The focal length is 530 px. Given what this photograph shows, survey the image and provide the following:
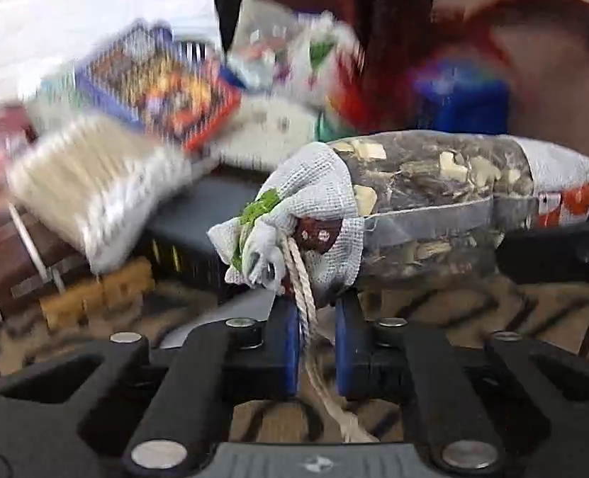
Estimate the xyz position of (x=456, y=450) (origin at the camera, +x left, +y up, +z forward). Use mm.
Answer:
(-21, -28, 64)

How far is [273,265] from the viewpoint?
0.425 ft

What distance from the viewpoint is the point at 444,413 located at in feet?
0.235

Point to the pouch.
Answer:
(433,206)

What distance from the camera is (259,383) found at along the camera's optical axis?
0.092 m

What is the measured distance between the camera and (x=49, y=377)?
82 millimetres

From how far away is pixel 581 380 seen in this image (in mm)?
78

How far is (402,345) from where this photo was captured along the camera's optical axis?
0.315 feet

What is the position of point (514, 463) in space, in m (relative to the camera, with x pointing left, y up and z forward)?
(-0.028, -0.029, 0.060)

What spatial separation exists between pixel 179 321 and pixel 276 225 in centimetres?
10.2

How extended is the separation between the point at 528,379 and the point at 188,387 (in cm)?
5.3

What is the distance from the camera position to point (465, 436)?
6.6 centimetres

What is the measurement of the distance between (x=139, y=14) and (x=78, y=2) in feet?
0.199

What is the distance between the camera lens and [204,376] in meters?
0.082
